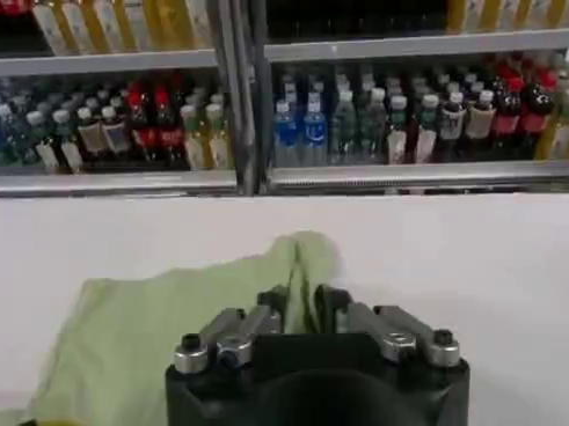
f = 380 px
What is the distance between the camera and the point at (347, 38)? 34.5 inches
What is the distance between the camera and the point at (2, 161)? 43.7 inches
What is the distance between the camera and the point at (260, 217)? 11.0 inches
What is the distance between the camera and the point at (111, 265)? 9.9 inches
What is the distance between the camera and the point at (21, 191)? 42.0 inches
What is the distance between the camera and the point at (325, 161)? 41.4 inches
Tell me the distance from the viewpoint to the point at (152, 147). 41.7 inches
